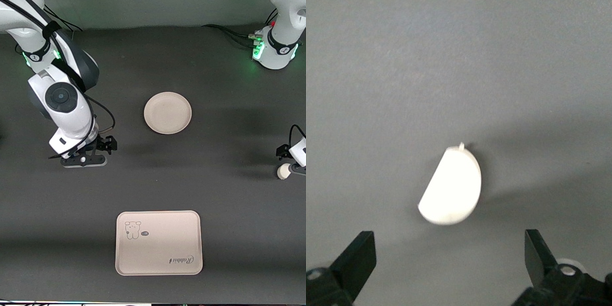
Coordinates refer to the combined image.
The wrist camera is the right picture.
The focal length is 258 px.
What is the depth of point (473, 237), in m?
0.253
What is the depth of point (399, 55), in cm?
22.3
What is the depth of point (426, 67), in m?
0.224
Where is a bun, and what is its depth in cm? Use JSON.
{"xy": [451, 186], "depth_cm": 22.2}
